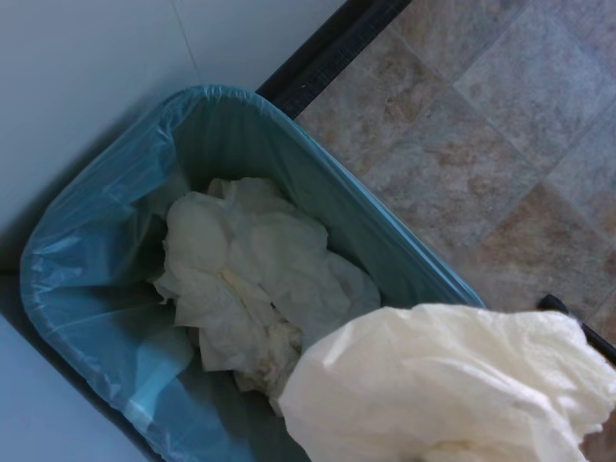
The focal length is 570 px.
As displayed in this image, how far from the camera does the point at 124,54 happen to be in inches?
15.79

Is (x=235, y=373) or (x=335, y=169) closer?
(x=335, y=169)

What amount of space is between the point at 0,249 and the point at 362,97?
56.3 centimetres

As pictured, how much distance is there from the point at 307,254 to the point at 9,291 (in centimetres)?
31.1

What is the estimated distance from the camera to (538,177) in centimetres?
89.7

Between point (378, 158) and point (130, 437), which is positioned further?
point (378, 158)

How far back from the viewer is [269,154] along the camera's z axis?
55.0cm

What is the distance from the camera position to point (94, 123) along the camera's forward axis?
441mm

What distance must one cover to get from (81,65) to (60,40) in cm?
3.6

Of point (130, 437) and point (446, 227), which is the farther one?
point (446, 227)

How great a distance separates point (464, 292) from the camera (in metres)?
0.480

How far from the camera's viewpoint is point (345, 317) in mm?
681

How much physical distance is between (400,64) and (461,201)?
23.0 centimetres

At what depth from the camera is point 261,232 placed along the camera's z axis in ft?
2.165

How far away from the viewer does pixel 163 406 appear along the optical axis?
49.6cm

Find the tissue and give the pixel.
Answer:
(452, 385)

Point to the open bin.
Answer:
(106, 231)

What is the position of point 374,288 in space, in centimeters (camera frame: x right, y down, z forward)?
(7.1, 6.5, 69.0)

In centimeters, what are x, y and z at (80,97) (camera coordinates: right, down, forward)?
(-16.0, -9.3, 39.5)
